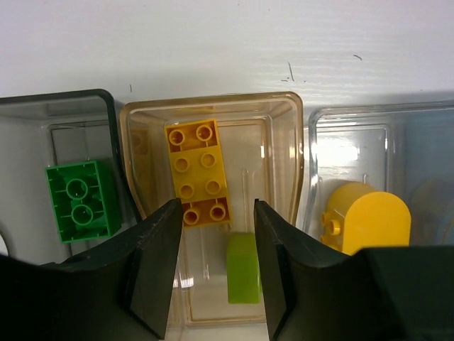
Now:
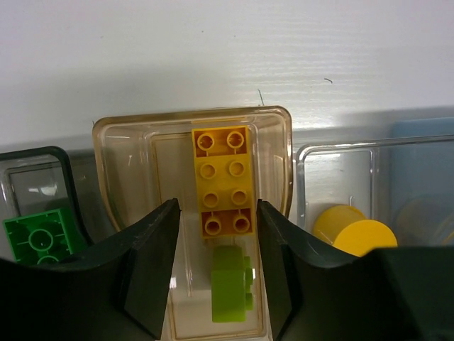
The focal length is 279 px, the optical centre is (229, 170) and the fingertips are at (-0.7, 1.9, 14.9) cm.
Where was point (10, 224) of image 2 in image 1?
[51, 171]
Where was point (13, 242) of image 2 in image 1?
[52, 189]
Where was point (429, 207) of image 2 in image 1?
[445, 188]
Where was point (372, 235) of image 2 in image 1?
[385, 208]
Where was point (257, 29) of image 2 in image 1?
[288, 5]
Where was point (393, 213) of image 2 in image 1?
[408, 191]
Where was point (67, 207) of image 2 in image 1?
[104, 159]
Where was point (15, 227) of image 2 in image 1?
[55, 175]
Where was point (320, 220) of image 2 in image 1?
[334, 197]
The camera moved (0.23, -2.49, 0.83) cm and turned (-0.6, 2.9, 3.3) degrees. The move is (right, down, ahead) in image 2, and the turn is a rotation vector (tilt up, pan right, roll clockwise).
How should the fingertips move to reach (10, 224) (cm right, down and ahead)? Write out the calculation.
Same point in image 1: (51, 171)
Lens distortion: small
Without the rotation = (51, 171) rotated by (0.6, -2.9, -3.3) degrees = (31, 179)
Parallax in y = 179 - 224 = -45 px
Pixels from centre = 179 - 170 = 9 px
Depth = (focal length · move down - pixels from centre · move ahead) / parallax = (279 · (-2.49) - 9 · 0.83) / (-45) = (-694.71 - 7.47) / (-45) = -702.18 / (-45) = 15.6 cm
Right of the camera ≈ -12.4 cm
Down from the camera ≈ 3.0 cm
From the fingertips = (right, down, depth) - fingertips = (-12.4, 3.0, 15.6) - (-0.7, 1.9, 14.9) = (-11.7, 1.1, 0.7) cm
Is that point where the fingertips would close? no
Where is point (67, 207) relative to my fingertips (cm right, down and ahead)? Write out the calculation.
Same point in image 1: (104, 159)
Lens distortion: small
Without the rotation = (104, 159) rotated by (0.6, -2.9, -3.3) degrees = (86, 164)
Parallax in y = 164 - 207 = -43 px
Pixels from centre = 164 - 170 = -6 px
Depth = (focal length · move down - pixels from centre · move ahead) / parallax = (279 · (-2.49) - (-6) · 0.83) / (-43) = (-694.71 - (-4.98)) / (-43) = -689.73 / (-43) = 16.0 cm
Right of the camera = (x - centre x) · depth / focal length = (67 - 229) · 16.0 / 279 = -9.3 cm
Down from the camera = (y - centre y) · depth / focal length = (207 - 170) · 16.0 / 279 = 2.1 cm
From the fingertips = (right, down, depth) - fingertips = (-9.3, 2.1, 16.0) - (-0.7, 1.9, 14.9) = (-8.6, 0.2, 1.1) cm
Is that point where the fingertips would close? no
